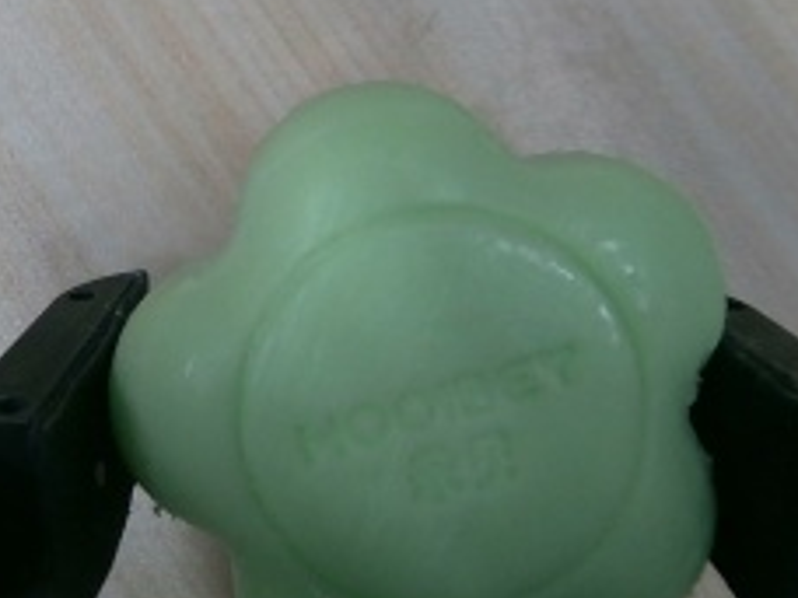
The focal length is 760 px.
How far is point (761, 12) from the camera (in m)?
0.108
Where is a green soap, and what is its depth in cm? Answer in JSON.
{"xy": [404, 379], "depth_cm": 6.6}
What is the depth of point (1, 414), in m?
0.065
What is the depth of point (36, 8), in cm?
10.5
